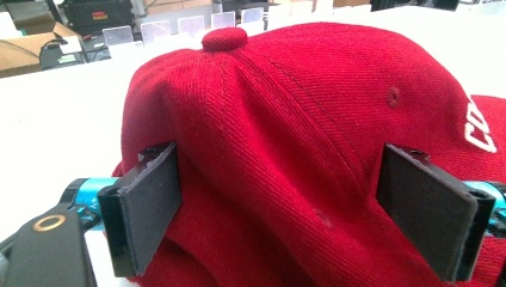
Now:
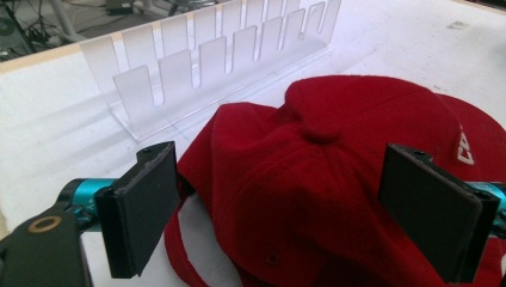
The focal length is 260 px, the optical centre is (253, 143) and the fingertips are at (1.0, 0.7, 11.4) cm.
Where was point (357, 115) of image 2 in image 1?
[280, 39]
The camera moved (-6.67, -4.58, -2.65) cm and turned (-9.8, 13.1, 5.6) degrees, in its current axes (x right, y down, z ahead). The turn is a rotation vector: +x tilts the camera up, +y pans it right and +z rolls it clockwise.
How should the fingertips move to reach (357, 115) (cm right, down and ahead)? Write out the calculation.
Match in image 1: (280, 39)
Lens distortion: small
With the camera's turn undone = (280, 39) rotated by (9.8, -13.1, -5.6) degrees = (206, -17)
Shift in x = 206 - 357 = -151 px
Pixels from centre = 206 - 253 = -47 px
Depth = (focal length * move right - pixels from centre * move ahead) / shift = (260 * (-6.67) - (-47) * (-2.65)) / (-151) = (-1734.2 - 124.55) / (-151) = -1858.75 / (-151) = 12.3 cm
Right of the camera = (x - centre x) * depth / focal length = (357 - 253) * 12.3 / 260 = 4.9 cm
Down from the camera = (y - centre y) * depth / focal length = (115 - 143) * 12.3 / 260 = -1.3 cm
Offset = (right, down, depth) - fingertips = (4.9, -1.3, 12.3) - (1.0, 0.7, 11.4) = (3.9, -2.0, 0.9) cm
Between the fingers? no
